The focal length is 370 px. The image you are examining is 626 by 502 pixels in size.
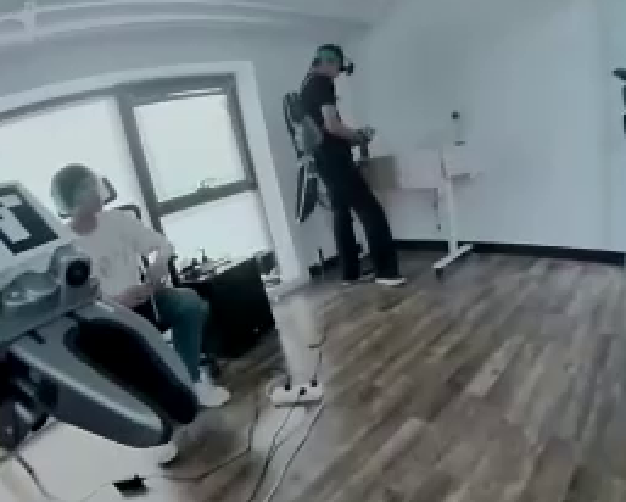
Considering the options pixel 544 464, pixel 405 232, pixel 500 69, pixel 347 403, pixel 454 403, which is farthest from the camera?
pixel 405 232

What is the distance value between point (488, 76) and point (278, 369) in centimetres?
253.2

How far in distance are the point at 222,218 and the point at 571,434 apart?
291.2 cm

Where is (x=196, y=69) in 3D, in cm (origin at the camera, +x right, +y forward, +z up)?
(-88.6, 278.0, 135.9)

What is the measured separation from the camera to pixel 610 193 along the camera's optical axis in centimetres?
208.0

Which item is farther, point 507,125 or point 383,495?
point 507,125

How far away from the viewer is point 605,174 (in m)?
2.080

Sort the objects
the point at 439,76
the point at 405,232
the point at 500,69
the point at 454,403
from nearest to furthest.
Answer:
the point at 454,403
the point at 500,69
the point at 439,76
the point at 405,232

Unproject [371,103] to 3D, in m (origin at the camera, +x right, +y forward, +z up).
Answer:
(0.498, 3.435, 1.381)

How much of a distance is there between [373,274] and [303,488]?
6.925 ft

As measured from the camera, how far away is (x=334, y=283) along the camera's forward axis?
307.2 centimetres

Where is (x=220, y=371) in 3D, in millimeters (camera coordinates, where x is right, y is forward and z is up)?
(-547, 2040, -662)

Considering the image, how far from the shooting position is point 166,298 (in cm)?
166.2

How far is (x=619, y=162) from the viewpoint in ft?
6.508

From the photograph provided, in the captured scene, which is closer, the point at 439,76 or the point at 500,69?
the point at 500,69

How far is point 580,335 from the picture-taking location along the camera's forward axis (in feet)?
4.759

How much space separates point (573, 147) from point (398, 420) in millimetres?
2266

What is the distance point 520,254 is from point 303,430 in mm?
2363

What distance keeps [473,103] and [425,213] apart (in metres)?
1.050

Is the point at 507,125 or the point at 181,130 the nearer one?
the point at 507,125

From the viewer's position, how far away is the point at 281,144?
124.30 inches

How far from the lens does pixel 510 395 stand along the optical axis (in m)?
1.191

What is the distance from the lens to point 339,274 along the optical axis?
3.287 metres
